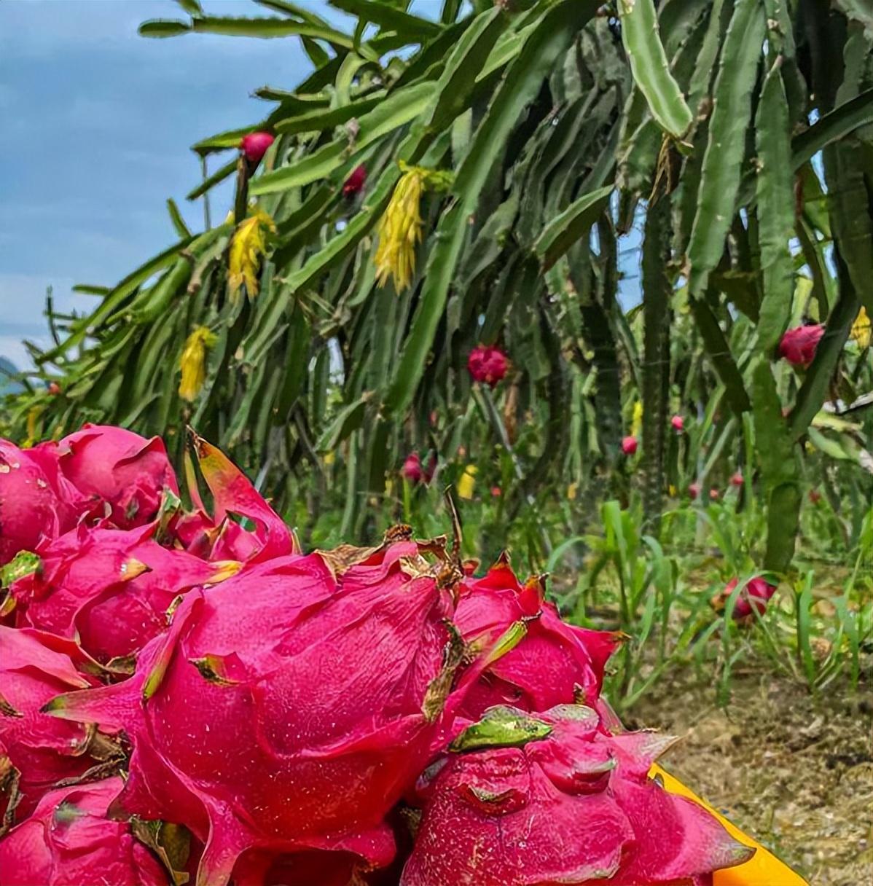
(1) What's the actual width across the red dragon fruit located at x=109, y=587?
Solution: ~75 mm.
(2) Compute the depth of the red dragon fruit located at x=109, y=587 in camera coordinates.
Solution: ~824 mm.
